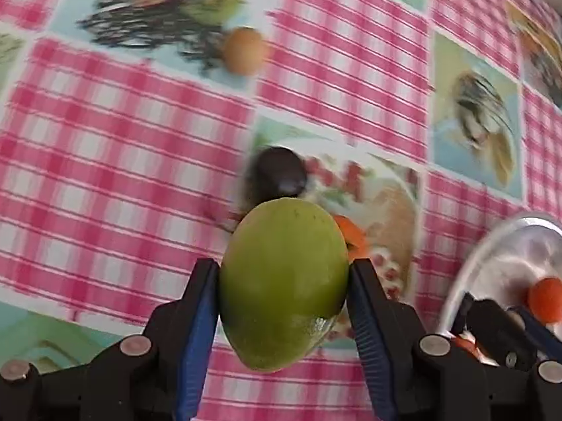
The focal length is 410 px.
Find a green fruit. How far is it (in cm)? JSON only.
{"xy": [283, 271], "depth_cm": 10.5}
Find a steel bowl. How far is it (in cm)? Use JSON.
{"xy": [529, 248], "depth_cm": 27.5}
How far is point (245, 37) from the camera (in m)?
0.203
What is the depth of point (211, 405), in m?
0.169
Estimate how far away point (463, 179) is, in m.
0.273
